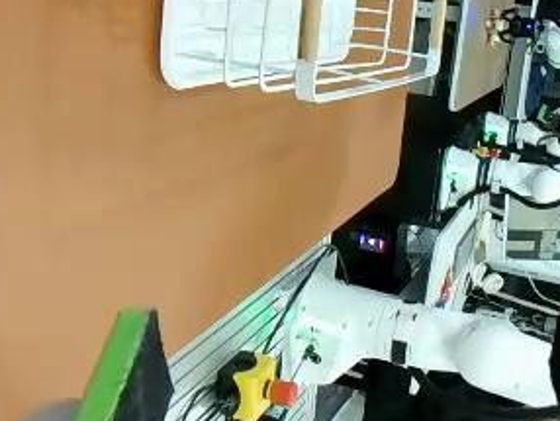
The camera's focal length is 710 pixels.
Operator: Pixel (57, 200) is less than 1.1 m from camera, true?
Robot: Yes
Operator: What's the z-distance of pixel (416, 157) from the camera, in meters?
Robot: 2.217 m
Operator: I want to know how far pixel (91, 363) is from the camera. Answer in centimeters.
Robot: 55.0 cm
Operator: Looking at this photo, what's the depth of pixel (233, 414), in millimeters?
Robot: 995 mm
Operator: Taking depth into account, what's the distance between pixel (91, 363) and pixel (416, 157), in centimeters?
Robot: 178.9 cm
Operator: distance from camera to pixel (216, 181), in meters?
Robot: 0.685 m
